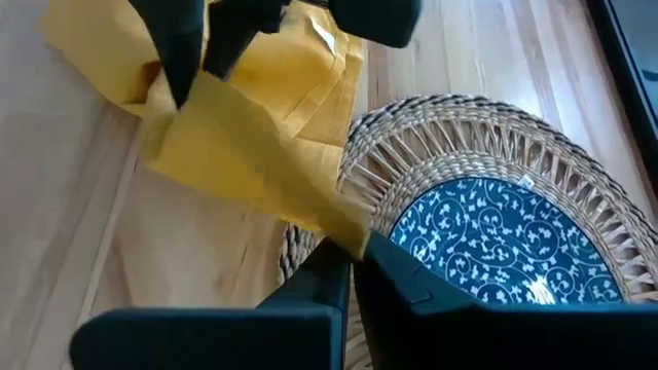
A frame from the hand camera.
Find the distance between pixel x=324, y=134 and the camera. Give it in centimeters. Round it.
About 29 centimeters
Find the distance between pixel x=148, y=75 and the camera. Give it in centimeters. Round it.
About 23 centimeters
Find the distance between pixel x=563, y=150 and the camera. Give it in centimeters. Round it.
About 35 centimeters
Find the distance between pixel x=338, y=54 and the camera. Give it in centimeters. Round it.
About 31 centimeters
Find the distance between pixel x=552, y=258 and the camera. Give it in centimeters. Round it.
About 28 centimeters
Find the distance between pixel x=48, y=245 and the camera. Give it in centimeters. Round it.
About 22 centimeters
